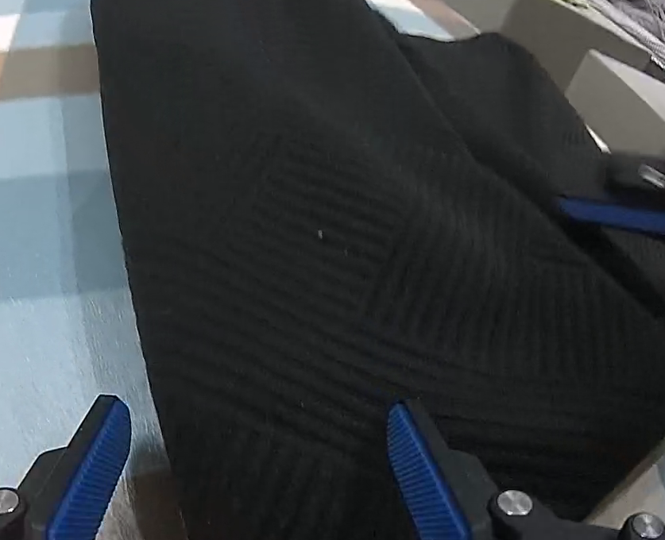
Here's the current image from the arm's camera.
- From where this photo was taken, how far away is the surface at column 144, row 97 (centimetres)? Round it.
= 19
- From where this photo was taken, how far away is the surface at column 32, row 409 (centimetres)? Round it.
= 13
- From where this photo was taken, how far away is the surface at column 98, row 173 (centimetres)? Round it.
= 21
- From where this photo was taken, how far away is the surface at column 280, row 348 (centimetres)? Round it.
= 14
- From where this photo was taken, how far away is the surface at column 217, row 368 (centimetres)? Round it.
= 13
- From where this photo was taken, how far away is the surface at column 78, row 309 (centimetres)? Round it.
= 16
